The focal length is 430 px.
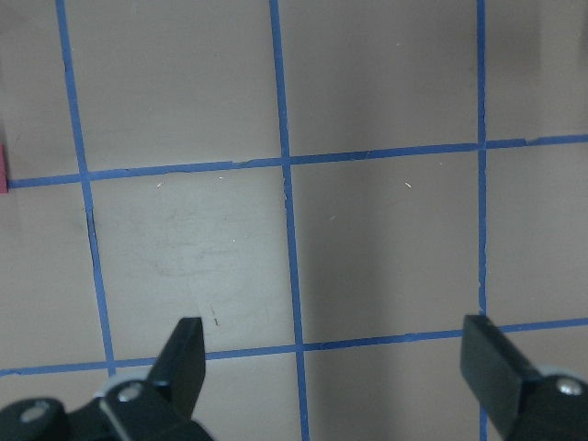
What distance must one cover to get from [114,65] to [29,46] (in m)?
0.10

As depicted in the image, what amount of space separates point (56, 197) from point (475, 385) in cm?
52.2

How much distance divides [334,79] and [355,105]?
3.8 cm

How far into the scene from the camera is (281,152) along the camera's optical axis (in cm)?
51.9

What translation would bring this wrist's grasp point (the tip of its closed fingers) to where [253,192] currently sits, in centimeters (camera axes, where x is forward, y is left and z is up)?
(36.6, 7.0, 7.1)

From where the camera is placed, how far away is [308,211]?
0.53m

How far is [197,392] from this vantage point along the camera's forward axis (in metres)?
0.14

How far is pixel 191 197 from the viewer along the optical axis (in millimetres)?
523

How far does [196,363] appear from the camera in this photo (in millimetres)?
133

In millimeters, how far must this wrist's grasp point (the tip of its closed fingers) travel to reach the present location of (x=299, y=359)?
426

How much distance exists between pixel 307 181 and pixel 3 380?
46.5 cm

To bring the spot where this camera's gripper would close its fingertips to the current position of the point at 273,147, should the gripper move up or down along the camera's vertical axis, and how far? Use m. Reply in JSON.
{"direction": "up", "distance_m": 0.125}

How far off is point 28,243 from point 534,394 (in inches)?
22.54

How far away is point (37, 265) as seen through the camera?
0.53 meters

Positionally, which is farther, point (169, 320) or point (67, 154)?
point (169, 320)

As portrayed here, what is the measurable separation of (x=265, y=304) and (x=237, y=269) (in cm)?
5.8

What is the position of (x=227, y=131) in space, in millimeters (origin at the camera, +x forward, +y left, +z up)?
(513, 88, 104)

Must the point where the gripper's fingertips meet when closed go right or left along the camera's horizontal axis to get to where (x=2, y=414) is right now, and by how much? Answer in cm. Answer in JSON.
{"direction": "left", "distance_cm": 7.5}

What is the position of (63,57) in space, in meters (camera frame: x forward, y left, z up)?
(0.491, 0.273, 0.186)

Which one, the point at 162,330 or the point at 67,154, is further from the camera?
the point at 162,330

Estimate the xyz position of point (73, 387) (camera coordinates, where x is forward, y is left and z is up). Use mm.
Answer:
(552, 293, -217)

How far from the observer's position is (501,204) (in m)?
0.54

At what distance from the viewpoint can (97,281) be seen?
533mm

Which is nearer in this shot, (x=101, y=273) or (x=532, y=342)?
(x=101, y=273)

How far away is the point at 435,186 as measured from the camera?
53.4 cm
